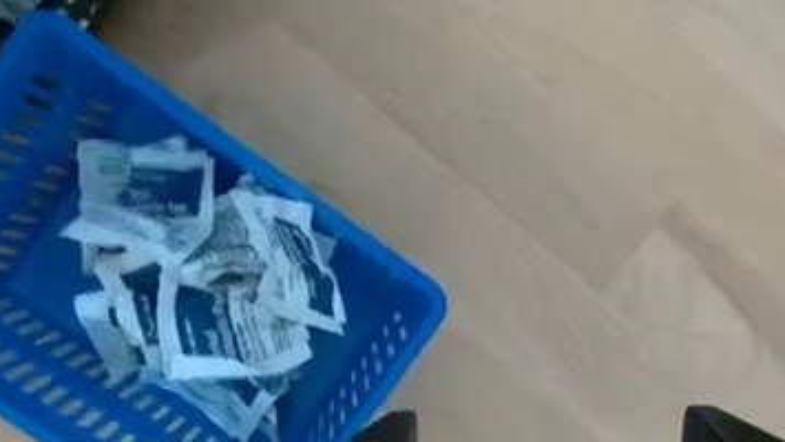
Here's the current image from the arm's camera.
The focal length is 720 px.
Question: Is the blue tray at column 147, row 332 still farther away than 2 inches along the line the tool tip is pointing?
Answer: Yes.

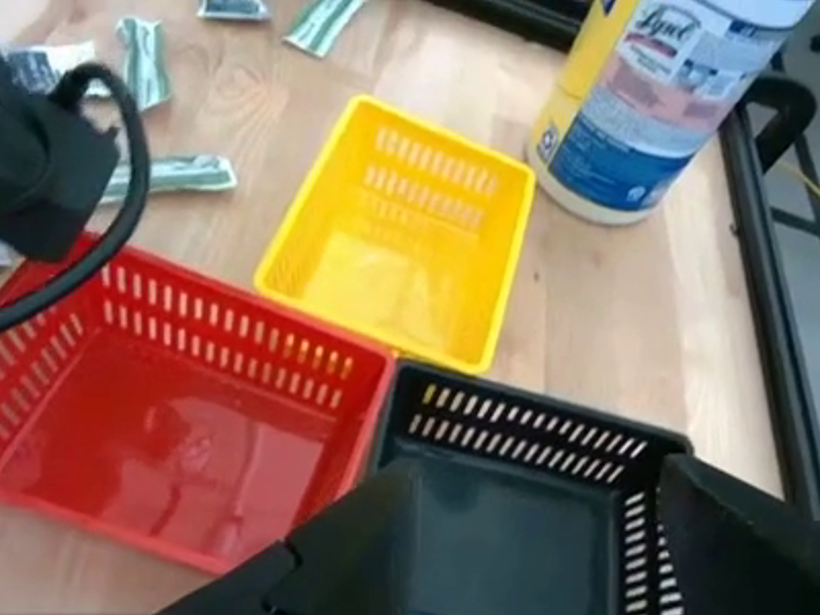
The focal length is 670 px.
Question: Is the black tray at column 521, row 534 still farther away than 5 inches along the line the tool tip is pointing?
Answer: Yes.

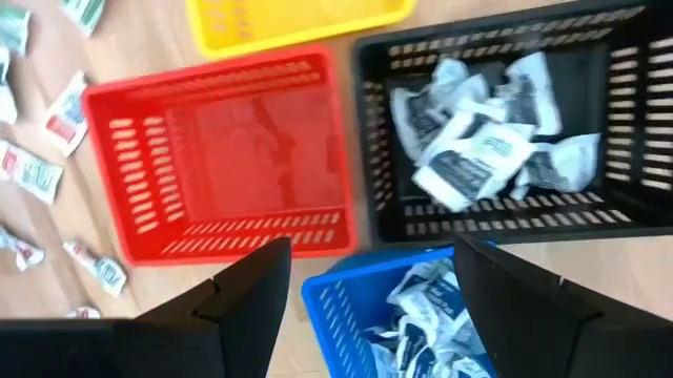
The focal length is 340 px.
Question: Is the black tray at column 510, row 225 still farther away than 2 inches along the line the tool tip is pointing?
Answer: Yes.

